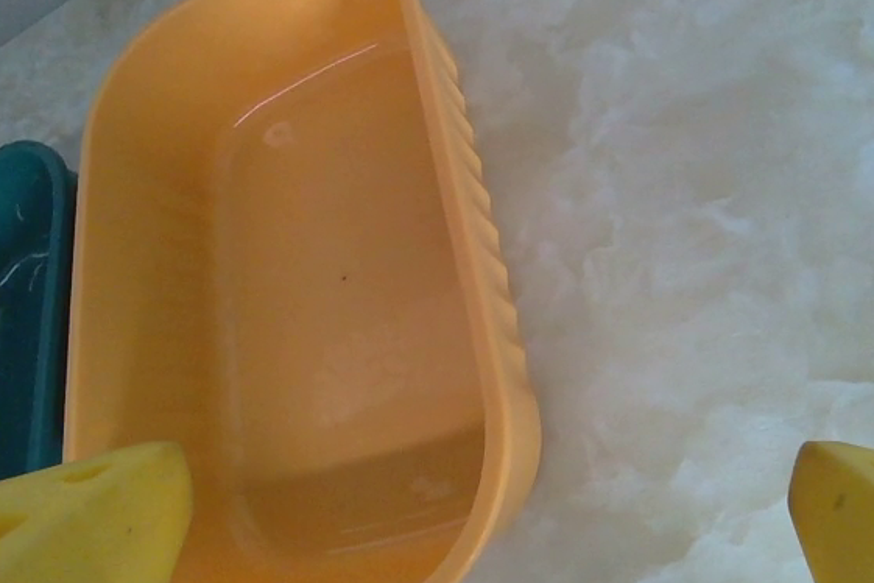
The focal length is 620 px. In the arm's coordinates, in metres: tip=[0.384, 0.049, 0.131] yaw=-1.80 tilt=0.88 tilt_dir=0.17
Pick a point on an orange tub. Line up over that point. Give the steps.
Orange tub: at (292, 304)
Going straight down, the gripper lands at: (647, 466)
Error right in the picture ≈ -0.146 m
Error up in the picture ≈ 0.067 m
Picture right, in the arm's axes = (cos(yaw), sin(yaw)) = (cos(-1.80), sin(-1.80)) = (-0.227, -0.974)
Picture up, in the arm's axes = (-sin(yaw), cos(yaw)) = (0.974, -0.227)
Move = error right × picture right + error up × picture up = -0.146 × (-0.227, -0.974) + 0.067 × (0.974, -0.227) = (0.098, 0.127) m
New position = tip + move = (0.384, 0.049) + (0.098, 0.127) = (0.482, 0.176) m
Distance to move = √(0.098² + 0.127²) = 0.160 m
Lined up before moving (within 0.02 m)? 0.160 ≥ 0.02, so no
